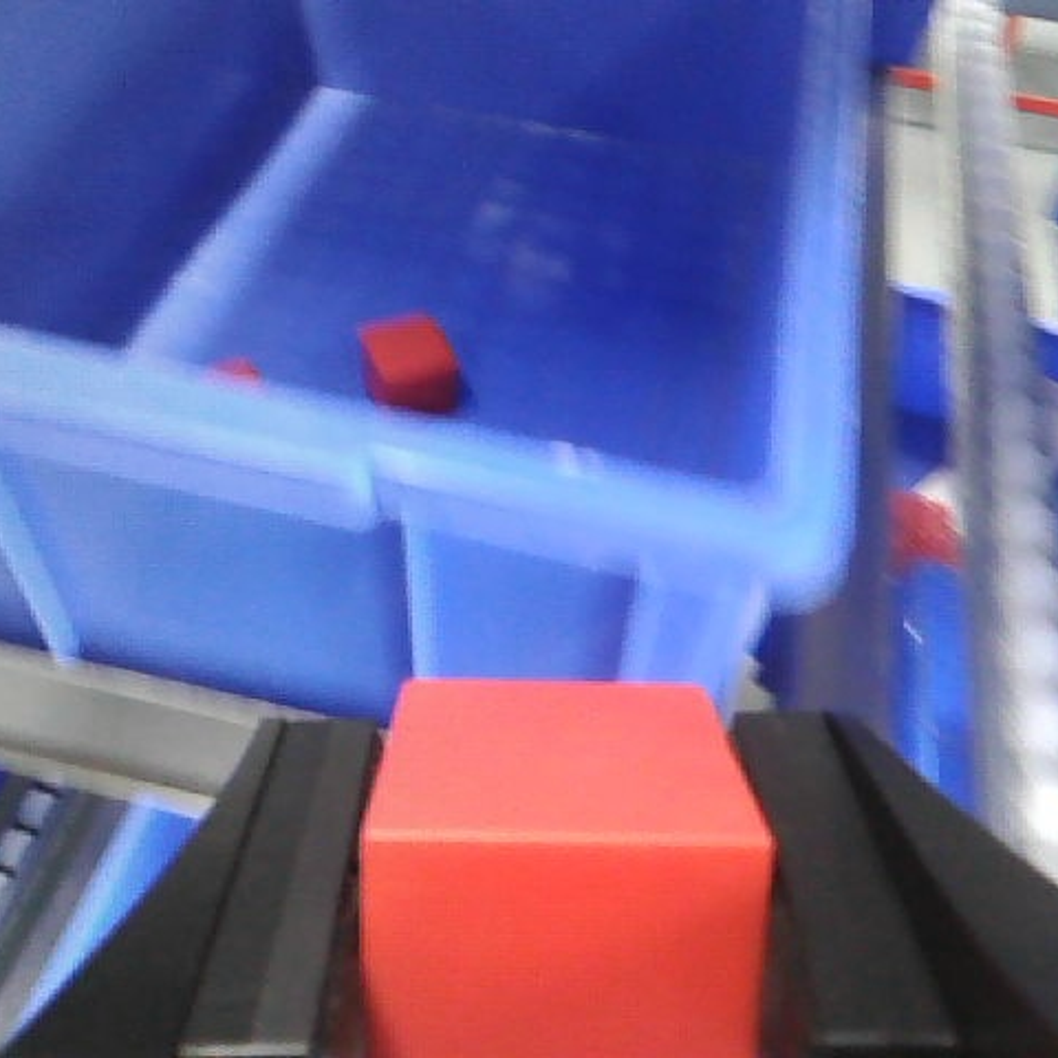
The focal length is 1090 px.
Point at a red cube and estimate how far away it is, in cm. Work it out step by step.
Pixel: (563, 869)
Endpoints: (360, 868), (772, 868)
Apparent size = 772 - 360 = 412 px
Actual size: about 3.4 cm
Distance = focal length * actual size / apparent size = 1090 * 3.4 / 412 = 9.0 cm
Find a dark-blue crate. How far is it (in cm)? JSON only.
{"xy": [772, 516], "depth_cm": 26.8}
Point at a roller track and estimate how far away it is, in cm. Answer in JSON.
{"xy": [1003, 444], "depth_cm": 56.7}
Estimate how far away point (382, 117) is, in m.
0.709
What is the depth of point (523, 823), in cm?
9.0
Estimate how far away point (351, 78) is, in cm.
71.5
